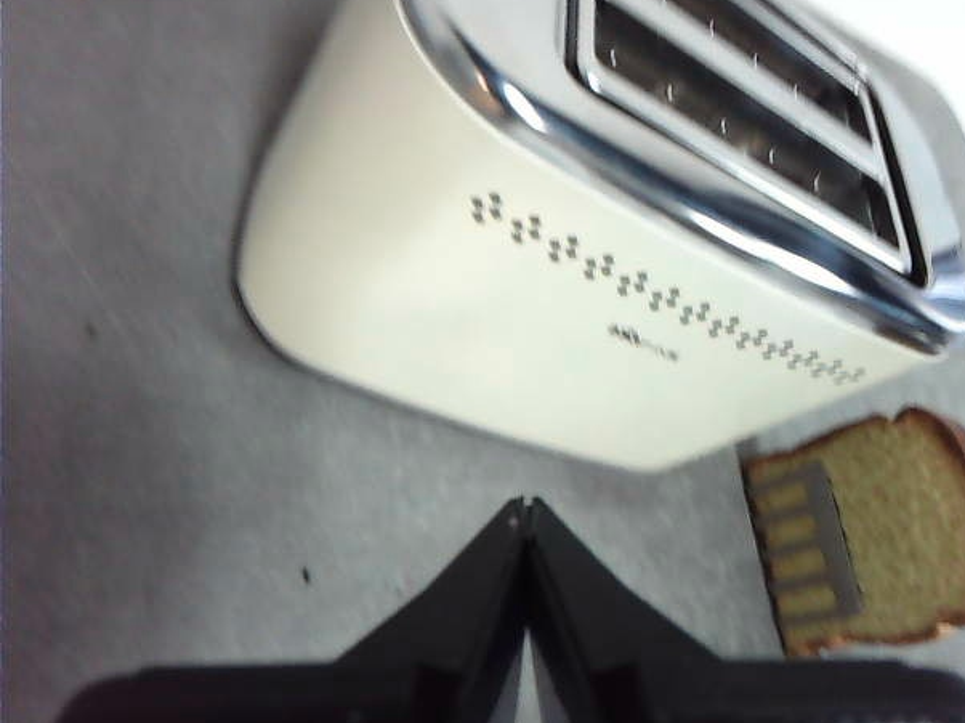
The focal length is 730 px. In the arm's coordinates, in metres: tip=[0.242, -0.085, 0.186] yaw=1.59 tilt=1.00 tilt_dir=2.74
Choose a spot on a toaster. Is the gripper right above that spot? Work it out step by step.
Toaster: at (625, 228)
Where the gripper would land: (259, 656)
Offset right in the picture ≈ 0.039 m
Offset up in the picture ≈ 0.094 m
Picture right, in the arm's axes = (cos(yaw), sin(yaw)) = (cos(1.59), sin(1.59)) = (-0.019, 1.000)
Picture up, in the arm's axes = (-sin(yaw), cos(yaw)) = (-1.000, -0.019)
Move = offset right · picture right + offset up · picture up = 0.039 · (-0.019, 1.000) + 0.094 · (-1.000, -0.019) = (-0.095, 0.037) m
Goal = tip + move = (0.242, -0.085) + (-0.095, 0.037) = (0.147, -0.048) m
Length of the move = √((-0.095)² + 0.037²) = 0.102 m
Lined up (within 0.02 m)? 0.102 ≥ 0.02, so no
